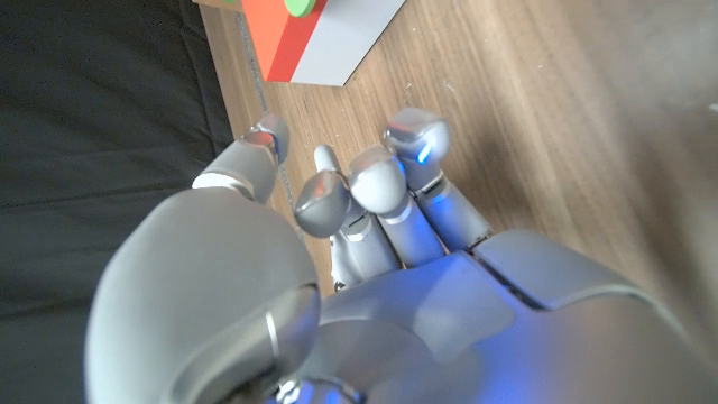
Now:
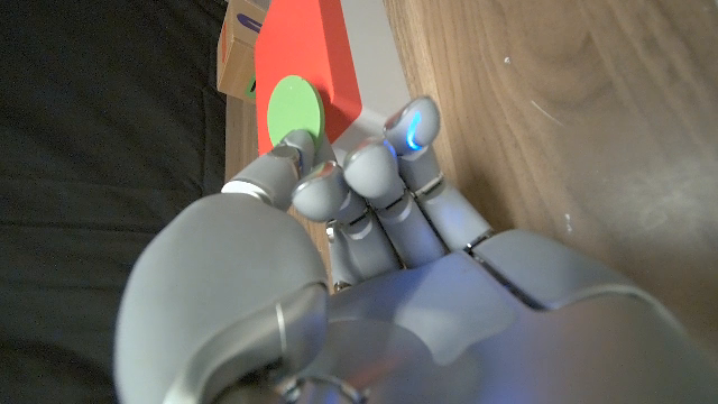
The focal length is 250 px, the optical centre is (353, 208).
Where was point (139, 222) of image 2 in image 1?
[164, 179]
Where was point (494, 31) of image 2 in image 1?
out of view
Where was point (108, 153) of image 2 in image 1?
[113, 118]
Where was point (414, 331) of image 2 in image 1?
moved
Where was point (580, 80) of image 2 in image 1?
out of view
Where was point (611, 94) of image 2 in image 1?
out of view
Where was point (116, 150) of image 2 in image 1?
[119, 114]
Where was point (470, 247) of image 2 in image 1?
on the gripper
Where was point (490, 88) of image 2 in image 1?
out of view
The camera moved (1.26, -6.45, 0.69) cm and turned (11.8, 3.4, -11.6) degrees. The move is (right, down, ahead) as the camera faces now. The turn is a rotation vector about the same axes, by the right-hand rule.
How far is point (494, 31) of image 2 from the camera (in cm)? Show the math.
In image 1: out of view, so can't triangulate
Depth ≈ 15.3 cm
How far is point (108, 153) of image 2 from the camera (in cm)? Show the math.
In image 1: (113, 118)
Lens distortion: small, but non-square pixels can throw off triangulation
Depth ≈ 55.9 cm
